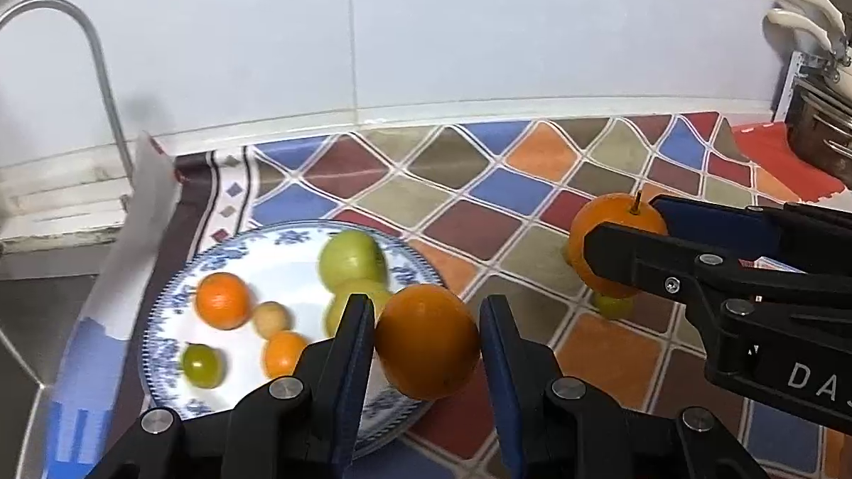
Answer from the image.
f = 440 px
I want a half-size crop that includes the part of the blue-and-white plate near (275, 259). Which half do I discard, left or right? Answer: right
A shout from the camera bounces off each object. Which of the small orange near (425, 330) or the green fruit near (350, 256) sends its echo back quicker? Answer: the small orange
